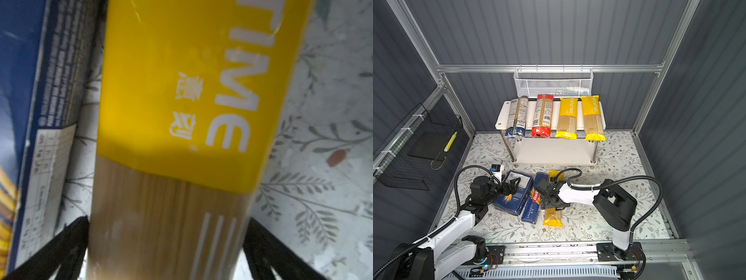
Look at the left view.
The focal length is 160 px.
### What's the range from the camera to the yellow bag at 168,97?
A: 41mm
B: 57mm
B

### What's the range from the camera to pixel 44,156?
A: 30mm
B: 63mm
B

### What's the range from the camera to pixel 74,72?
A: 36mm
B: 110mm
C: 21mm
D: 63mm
D

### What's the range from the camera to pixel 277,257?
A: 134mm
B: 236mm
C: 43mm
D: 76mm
D

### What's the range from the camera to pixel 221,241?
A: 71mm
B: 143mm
A

